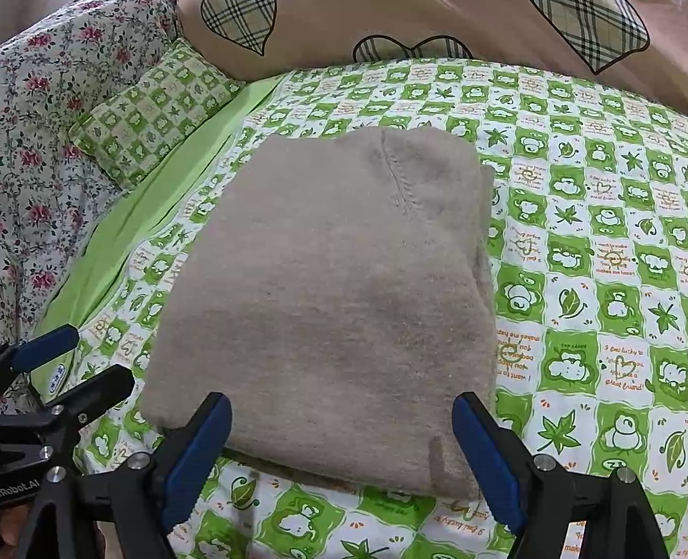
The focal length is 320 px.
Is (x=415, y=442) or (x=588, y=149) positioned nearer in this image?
(x=415, y=442)

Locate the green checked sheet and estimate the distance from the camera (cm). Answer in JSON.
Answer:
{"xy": [606, 288], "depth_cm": 17.3}

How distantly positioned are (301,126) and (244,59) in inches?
12.12

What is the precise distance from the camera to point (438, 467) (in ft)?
0.41

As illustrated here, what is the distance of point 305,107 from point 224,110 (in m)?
0.24

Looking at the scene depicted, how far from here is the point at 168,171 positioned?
0.49 m

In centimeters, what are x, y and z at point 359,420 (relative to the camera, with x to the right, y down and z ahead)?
(0.8, 6.7, 14.5)

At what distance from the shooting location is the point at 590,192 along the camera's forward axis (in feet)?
0.75

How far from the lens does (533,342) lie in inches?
6.87

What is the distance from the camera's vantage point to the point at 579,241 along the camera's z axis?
206 millimetres

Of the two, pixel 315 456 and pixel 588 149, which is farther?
pixel 588 149

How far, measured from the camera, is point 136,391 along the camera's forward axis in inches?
8.78

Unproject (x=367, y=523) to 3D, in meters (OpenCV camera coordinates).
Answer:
(0.013, 0.128, 0.135)

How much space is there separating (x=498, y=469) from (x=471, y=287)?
0.10 meters

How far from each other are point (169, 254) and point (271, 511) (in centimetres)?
29.3

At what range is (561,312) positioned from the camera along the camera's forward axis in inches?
7.04

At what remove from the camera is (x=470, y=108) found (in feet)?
1.05

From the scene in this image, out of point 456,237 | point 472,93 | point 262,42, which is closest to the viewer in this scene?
point 456,237
